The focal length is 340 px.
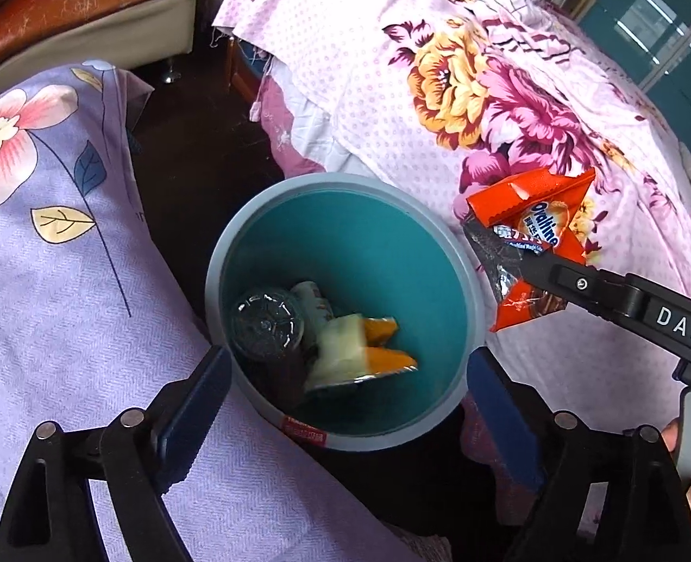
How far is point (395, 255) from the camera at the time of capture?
1.193 ft

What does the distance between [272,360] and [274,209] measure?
0.128 metres

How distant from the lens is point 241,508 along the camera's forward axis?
131 mm

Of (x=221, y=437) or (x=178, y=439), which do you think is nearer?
(x=178, y=439)

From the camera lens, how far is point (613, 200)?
0.233m

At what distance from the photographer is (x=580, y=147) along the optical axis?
25.1cm

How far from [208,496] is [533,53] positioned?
528 millimetres

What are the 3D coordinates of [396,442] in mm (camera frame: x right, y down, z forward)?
(37, 116, 220)

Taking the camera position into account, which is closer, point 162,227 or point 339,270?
point 339,270

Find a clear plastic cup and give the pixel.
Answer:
(267, 323)

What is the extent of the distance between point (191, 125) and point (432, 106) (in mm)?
822

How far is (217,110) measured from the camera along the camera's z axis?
88.4cm

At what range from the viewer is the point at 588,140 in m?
0.266

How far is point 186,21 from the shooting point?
0.645m

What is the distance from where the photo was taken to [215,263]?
231 mm

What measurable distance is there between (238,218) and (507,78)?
28.6cm

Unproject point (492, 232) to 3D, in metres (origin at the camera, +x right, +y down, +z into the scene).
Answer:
(0.068, -0.022, 0.144)

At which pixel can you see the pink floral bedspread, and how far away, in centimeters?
[411, 72], 29.0 centimeters

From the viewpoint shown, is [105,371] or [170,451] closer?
[170,451]

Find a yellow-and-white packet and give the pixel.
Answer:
(356, 349)
